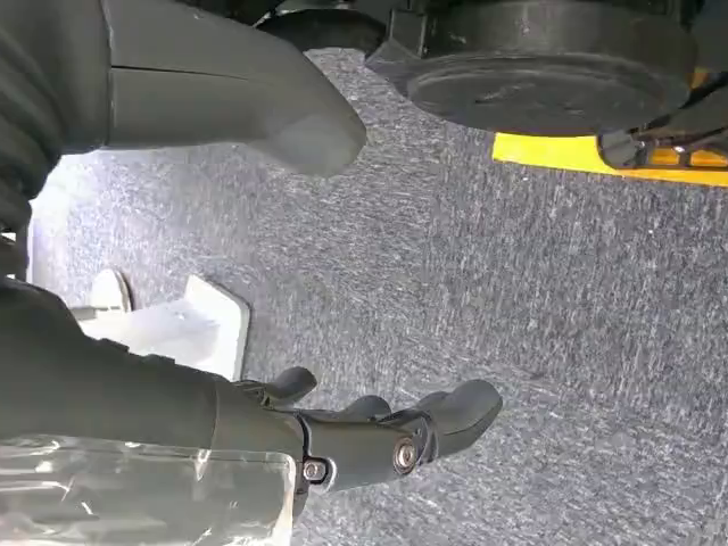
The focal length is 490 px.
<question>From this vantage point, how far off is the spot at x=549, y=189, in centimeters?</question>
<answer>81.6</answer>
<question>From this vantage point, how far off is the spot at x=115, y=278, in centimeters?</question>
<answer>212.4</answer>
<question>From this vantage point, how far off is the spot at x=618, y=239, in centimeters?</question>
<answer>74.3</answer>
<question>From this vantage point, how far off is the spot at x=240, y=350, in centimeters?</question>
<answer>146.3</answer>
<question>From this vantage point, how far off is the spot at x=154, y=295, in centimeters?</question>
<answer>192.2</answer>
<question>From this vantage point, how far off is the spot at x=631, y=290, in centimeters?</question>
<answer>73.2</answer>
